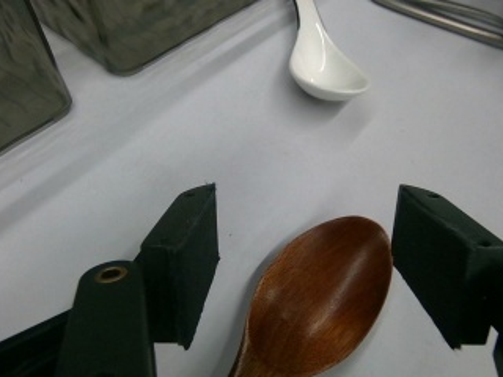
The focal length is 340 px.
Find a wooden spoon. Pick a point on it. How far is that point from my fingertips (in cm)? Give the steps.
Where the fingertips would meet: at (305, 210), depth: about 11.4 cm
Wooden spoon: at (321, 291), depth: about 12.4 cm
Forward = object depth - fingertip depth = 12.4 - 11.4 = 1.0 cm
Right of the fingertips: about 0.7 cm
Down from the fingertips: about 3.0 cm
Straight-line distance = sqrt(forward^2 + right^2 + down^2) = sqrt(1.0^2 + 0.7^2 + 3.0^2) = 3.2 cm
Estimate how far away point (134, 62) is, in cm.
17.7
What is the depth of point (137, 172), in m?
0.151
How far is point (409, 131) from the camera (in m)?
0.195
